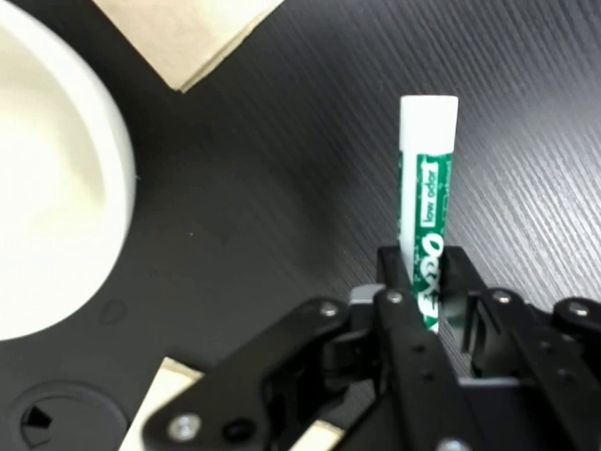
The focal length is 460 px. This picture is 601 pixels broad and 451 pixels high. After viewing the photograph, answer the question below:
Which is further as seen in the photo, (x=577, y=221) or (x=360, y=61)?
(x=577, y=221)

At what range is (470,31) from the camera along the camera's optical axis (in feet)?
0.624

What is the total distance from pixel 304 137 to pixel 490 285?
123 millimetres

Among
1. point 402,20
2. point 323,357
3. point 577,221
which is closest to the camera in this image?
point 323,357

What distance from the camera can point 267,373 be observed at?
96mm

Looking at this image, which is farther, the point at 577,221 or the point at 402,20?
the point at 577,221

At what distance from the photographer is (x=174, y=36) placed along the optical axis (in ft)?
0.639

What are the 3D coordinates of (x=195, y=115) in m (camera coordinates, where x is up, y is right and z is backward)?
(0.049, -0.047, -0.209)

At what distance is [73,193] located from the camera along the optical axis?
0.684 feet

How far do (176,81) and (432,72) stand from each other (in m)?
0.110

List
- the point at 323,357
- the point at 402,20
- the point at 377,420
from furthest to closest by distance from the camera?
the point at 402,20 → the point at 323,357 → the point at 377,420

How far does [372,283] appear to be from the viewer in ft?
0.772

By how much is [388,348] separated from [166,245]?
0.523 feet

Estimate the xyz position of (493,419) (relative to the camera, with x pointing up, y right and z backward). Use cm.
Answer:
(-3.7, 3.6, -8.3)

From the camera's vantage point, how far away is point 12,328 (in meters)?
0.178

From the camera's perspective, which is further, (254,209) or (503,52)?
(254,209)

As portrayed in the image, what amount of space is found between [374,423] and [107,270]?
119 millimetres

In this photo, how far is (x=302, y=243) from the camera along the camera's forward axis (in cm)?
22.9

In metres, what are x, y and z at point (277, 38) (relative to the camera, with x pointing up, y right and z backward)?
(0.079, -0.009, -0.196)

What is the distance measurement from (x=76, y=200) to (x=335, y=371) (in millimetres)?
145

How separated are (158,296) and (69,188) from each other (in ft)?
0.225

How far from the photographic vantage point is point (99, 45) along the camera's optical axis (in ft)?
0.657

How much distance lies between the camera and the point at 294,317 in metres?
0.117
